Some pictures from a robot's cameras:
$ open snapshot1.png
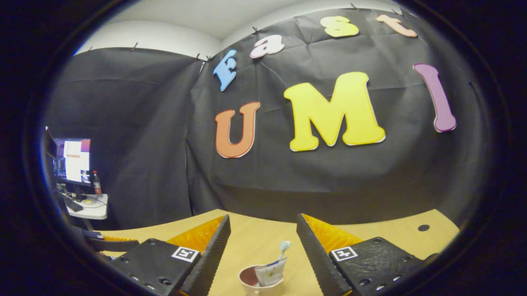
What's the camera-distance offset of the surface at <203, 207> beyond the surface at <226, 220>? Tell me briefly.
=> About 70.3 centimeters.
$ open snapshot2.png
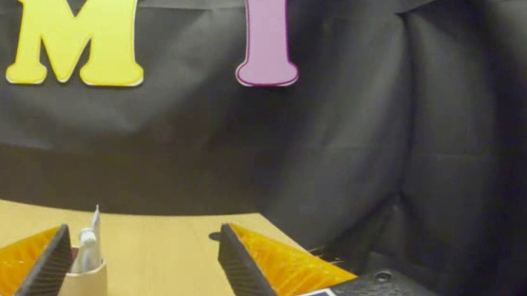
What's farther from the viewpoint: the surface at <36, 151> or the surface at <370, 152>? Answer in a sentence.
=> The surface at <370, 152> lies farther out.
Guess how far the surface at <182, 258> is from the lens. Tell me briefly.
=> About 51.3 centimeters from the camera.
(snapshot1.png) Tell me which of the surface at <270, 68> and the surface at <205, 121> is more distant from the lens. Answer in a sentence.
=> I'd go with the surface at <205, 121>.
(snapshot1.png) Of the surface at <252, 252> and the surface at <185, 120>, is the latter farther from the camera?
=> Yep.
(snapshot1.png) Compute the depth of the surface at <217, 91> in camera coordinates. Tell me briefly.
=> Somewhere near 97.5 centimeters.
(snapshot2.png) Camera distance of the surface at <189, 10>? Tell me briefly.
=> Around 62.8 centimeters.
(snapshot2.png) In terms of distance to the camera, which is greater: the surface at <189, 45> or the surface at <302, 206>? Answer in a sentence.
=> The surface at <302, 206> is the farther one.
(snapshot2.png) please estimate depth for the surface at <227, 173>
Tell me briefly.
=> 72.7 centimeters or so.
